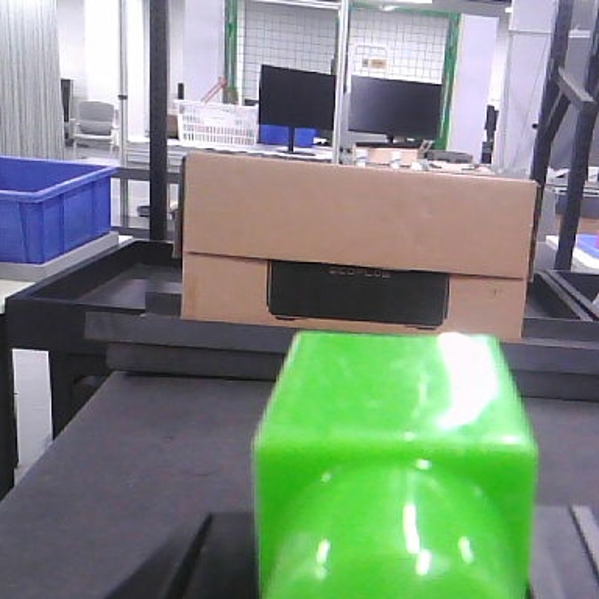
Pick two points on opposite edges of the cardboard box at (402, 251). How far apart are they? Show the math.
Real span ≈ 44.3 cm
Endpoints: (183, 234), (528, 261)
Span in the image = √((528 − 183)² + (261 − 234)²) = 346 px
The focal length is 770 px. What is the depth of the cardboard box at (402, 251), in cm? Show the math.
Distance = focal length × real span ÷ span in the image = 770 × 44.3 ÷ 346 = 98.6 cm
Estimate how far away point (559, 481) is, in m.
0.82
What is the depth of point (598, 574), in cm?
9.4
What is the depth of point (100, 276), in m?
1.67
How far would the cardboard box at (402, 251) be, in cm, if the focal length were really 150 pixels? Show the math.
Distance = focal length × real span ÷ span in the image = 150 × 44.3 ÷ 346 = 19.2 cm
